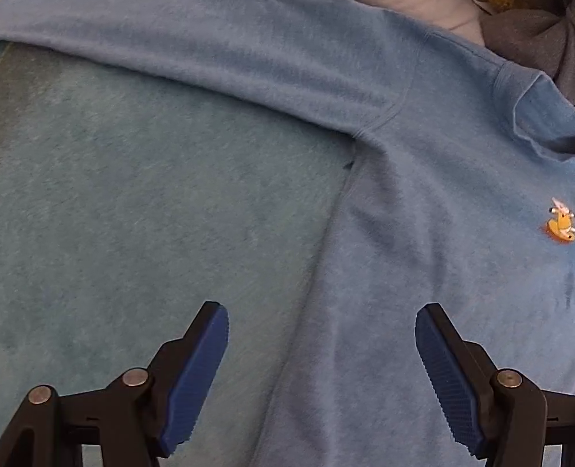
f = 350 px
Question: Please tell me the depth of the surface at (505, 212) as seen from the camera. (in millimeters) Format: JSON
Answer: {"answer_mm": 251}

Question: Where along the depth axis is the surface at (152, 407), counting from the camera? (in millimeters) Format: JSON
Answer: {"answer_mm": 70}

Question: Which object lies further away from the lens, the surface at (212, 286) or the surface at (444, 300)? Format: JSON
Answer: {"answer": "surface at (444, 300)"}

Question: Could you estimate how far the surface at (220, 385) is from the camera? (in millimeters) Format: JSON
Answer: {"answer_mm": 178}

Question: Estimate depth: the surface at (324, 183). (in millimeters) Format: JSON
Answer: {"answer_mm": 220}

Question: Compute the depth of the surface at (524, 185) in camera coordinates. (in millimeters) Format: JSON
Answer: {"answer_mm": 262}

